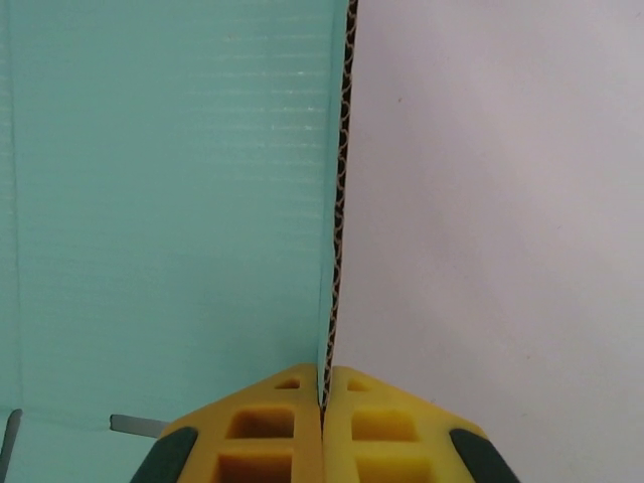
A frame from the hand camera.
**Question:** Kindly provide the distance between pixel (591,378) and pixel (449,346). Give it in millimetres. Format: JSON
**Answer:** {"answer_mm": 73}

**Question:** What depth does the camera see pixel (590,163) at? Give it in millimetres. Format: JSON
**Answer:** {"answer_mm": 221}

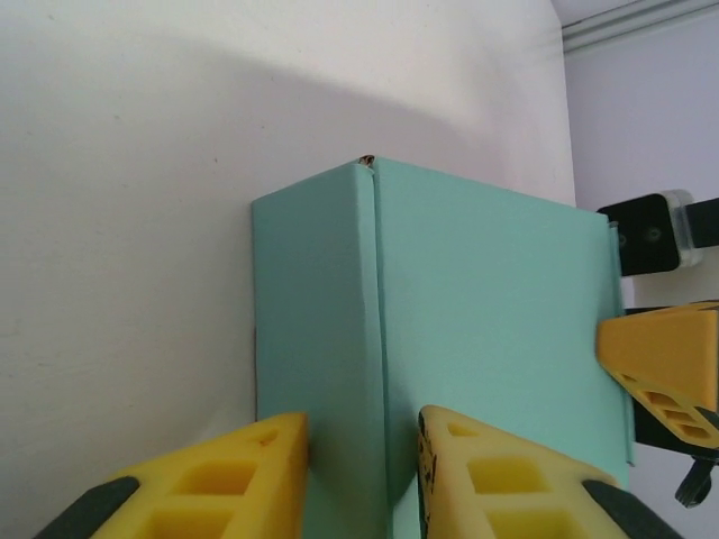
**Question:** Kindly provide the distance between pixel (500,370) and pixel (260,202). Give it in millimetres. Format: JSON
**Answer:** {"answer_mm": 77}

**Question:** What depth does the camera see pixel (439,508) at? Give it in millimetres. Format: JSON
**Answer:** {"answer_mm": 65}

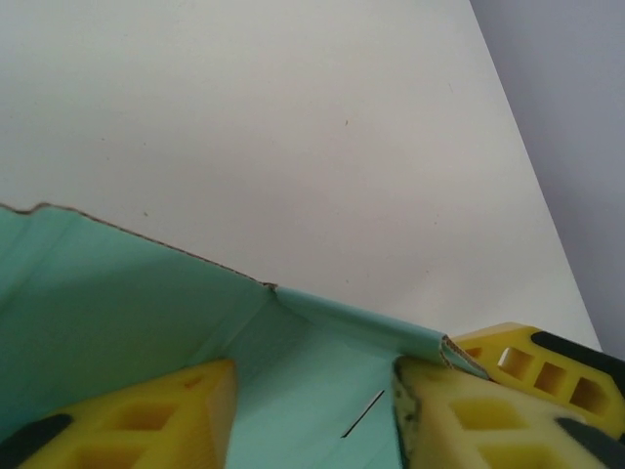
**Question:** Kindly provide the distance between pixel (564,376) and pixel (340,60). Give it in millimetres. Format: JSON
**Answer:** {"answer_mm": 288}

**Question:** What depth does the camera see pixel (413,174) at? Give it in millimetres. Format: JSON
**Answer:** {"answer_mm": 361}

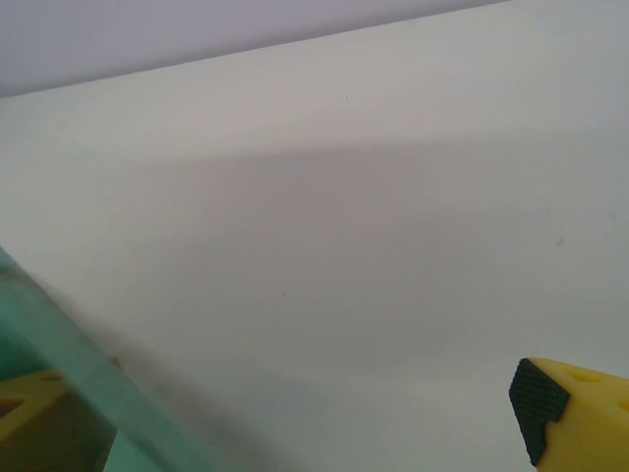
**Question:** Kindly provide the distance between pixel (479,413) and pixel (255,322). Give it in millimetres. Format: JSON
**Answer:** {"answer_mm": 157}

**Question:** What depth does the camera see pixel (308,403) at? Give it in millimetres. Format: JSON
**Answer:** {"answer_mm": 243}

